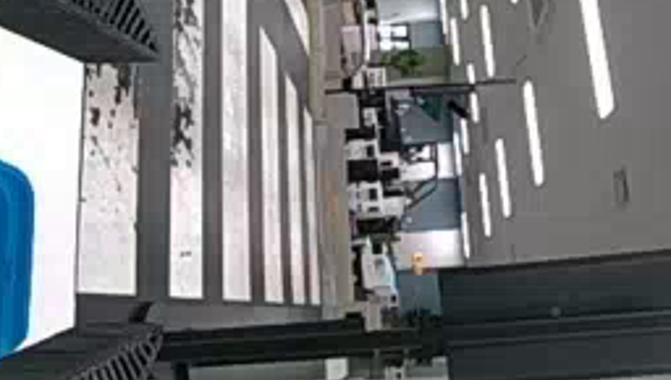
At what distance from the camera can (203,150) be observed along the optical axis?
3.085 meters

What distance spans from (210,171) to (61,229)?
8.749 feet

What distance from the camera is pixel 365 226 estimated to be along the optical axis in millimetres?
6769

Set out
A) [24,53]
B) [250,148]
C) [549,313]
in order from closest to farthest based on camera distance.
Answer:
[24,53]
[549,313]
[250,148]

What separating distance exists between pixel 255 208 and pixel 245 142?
1.513ft

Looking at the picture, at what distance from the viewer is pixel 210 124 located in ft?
10.617

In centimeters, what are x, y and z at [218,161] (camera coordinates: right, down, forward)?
(-66.2, -16.4, 327.4)

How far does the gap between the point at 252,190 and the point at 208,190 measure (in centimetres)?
78.9

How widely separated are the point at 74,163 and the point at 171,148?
2.201 meters

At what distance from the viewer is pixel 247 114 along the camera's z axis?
12.869 ft

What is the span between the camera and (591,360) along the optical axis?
5.081 feet

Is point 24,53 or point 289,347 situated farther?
point 289,347

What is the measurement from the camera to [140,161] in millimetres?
2374

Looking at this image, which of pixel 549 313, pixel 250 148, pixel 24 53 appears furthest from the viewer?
pixel 250 148

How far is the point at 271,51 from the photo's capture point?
4.651 meters

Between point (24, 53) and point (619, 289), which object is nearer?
point (24, 53)

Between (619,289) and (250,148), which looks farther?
(250,148)

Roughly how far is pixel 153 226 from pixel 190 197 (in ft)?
1.392

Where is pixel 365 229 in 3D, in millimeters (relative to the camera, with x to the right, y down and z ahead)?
(361, 467, 6761)

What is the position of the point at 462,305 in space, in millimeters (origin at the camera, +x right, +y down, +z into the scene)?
(360, 327, 1599)

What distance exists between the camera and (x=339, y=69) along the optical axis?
6800mm

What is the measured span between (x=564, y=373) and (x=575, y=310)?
6.92 inches

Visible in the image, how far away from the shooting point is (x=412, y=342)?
1.605 metres
